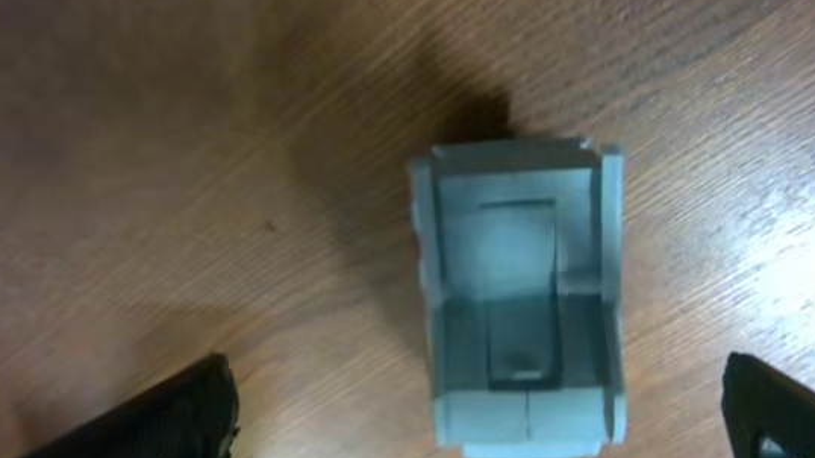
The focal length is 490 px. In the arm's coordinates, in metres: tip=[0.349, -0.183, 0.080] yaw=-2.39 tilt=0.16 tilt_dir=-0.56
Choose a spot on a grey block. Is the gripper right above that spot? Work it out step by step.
Grey block: at (517, 210)
Going straight down, the gripper lands at: (470, 323)
Offset right in the image ≈ 0.010 m
Offset up in the image ≈ 0.027 m
Image right, in the arm's axes = (cos(yaw), sin(yaw)) = (cos(-2.39), sin(-2.39)) = (-0.731, -0.683)
Image up, in the arm's axes = (-sin(yaw), cos(yaw)) = (0.683, -0.731)
Move = offset right · image right + offset up · image up = 0.010 · (-0.731, -0.683) + 0.027 · (0.683, -0.731) = (0.011, -0.027) m
New position = tip + move = (0.349, -0.183) + (0.011, -0.027) = (0.360, -0.210) m
Distance to move = √(0.011² + (-0.027)²) = 0.029 m
Lined up (within 0.02 m)? 0.029 ≥ 0.02, so no
